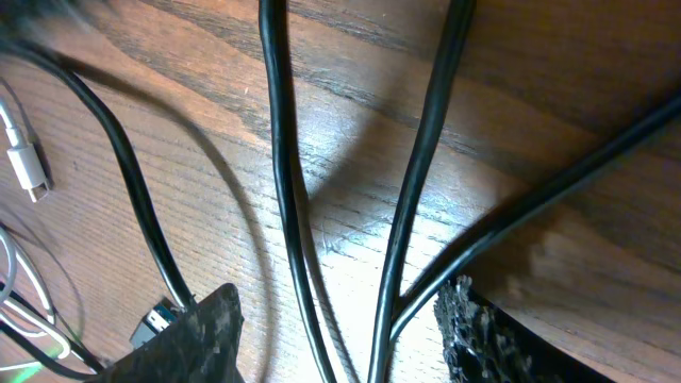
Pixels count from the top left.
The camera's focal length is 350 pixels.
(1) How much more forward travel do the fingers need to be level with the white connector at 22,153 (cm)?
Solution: Approx. 6.0 cm
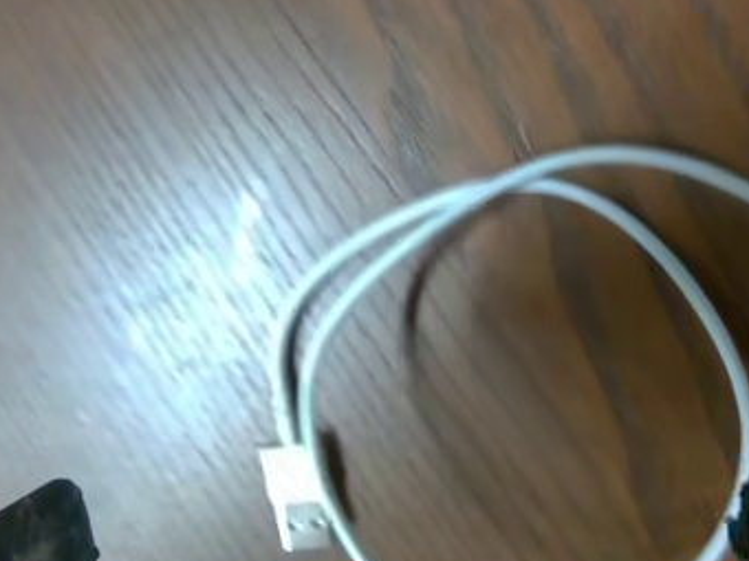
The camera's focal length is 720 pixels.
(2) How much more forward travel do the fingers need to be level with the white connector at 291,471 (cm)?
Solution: Approx. 6.6 cm
